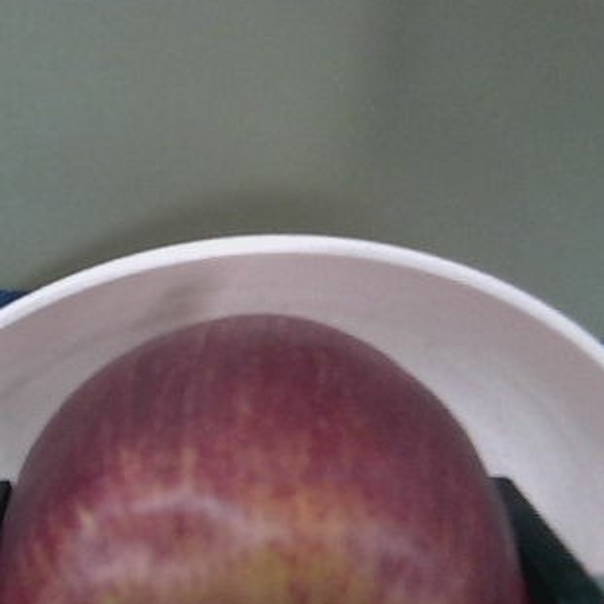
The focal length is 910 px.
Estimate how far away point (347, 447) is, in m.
0.115
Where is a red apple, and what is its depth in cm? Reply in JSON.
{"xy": [258, 566], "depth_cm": 10.7}
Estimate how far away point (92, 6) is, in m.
0.173
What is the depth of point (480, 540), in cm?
11.6
